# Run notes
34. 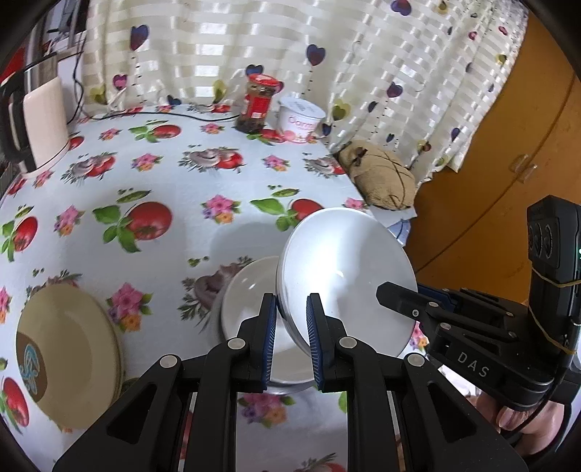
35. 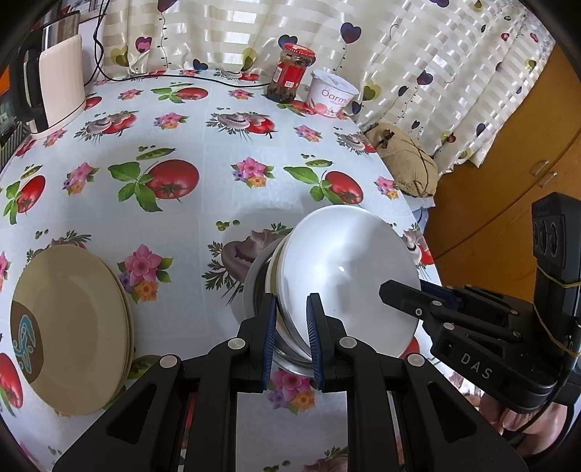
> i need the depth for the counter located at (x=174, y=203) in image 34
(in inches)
Close to 11.2 inches.
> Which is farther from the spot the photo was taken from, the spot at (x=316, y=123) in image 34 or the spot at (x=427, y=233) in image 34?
The spot at (x=427, y=233) in image 34 is farther.
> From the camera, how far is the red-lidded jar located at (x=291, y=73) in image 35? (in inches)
That's 13.8 inches.
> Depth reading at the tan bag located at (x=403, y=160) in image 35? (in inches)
Maybe 22.5 inches.
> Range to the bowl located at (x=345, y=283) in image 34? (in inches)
Maybe 7.1 inches.
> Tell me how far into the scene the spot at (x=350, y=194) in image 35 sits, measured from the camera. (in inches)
The camera is 12.9 inches from the spot at (x=350, y=194) in image 35.
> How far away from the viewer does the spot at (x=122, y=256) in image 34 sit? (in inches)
Maybe 8.4 inches.
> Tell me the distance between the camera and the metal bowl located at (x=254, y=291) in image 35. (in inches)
The depth is 6.5 inches.
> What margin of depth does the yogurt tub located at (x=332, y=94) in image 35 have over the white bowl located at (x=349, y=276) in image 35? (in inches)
8.4 inches farther.
